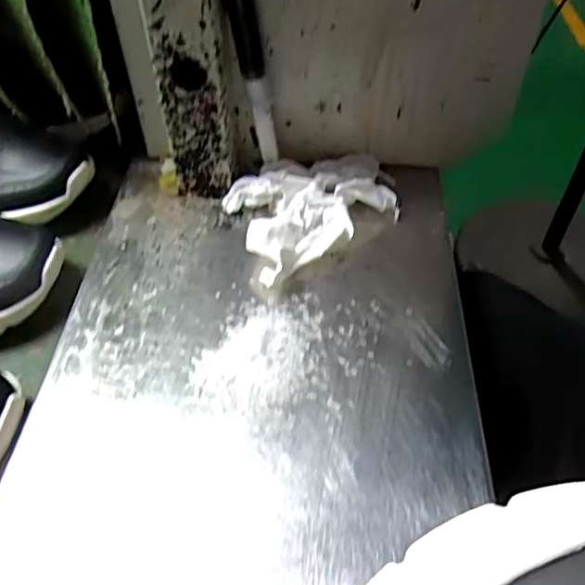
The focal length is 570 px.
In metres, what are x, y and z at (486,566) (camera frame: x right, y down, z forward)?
(0.050, 0.070, 0.147)

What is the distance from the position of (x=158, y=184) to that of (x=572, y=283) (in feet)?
3.438

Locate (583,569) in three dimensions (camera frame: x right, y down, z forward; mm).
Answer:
(72, 68, 140)

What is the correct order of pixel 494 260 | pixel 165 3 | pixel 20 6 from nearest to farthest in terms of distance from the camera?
pixel 165 3, pixel 20 6, pixel 494 260

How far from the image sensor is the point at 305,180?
39.0 cm

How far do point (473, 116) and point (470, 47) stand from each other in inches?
2.19

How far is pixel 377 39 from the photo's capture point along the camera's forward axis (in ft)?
1.153

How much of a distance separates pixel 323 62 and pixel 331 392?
212mm

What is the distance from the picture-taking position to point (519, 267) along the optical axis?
1.219m

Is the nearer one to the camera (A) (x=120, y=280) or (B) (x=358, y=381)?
(B) (x=358, y=381)

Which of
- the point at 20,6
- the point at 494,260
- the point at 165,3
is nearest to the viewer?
the point at 165,3

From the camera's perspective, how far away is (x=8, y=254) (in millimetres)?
355

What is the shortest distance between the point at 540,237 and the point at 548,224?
3.2 centimetres

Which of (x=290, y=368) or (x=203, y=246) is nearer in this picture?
(x=290, y=368)

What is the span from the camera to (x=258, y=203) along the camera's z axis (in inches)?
15.48

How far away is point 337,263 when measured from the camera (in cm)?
36.9

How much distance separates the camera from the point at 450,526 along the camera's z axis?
6.29 inches

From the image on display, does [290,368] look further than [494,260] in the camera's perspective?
No

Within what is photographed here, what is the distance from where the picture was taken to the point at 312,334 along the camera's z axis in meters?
0.336

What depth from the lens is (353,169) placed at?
1.338 ft

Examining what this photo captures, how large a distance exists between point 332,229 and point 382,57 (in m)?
0.116

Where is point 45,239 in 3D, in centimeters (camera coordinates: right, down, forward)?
(-15.7, -3.4, 37.2)

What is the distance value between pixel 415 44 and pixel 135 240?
0.724 feet
